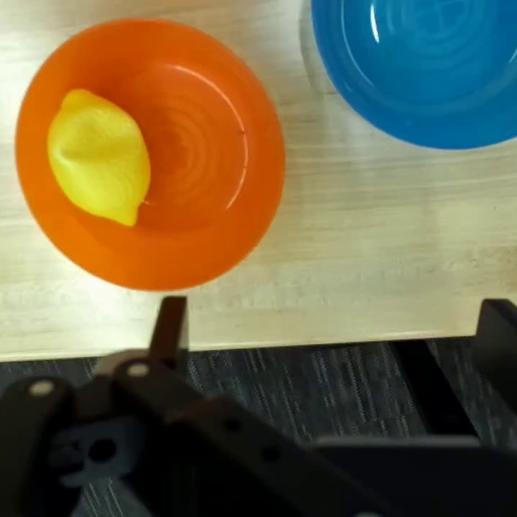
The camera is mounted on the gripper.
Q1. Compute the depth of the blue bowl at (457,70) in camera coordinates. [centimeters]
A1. 26 centimeters

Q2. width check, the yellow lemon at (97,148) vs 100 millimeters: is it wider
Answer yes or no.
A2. no

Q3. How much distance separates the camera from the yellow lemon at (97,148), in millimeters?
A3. 234 millimeters

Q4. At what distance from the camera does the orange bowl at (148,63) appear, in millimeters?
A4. 249 millimeters

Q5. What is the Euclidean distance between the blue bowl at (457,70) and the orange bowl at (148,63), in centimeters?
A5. 15 centimeters

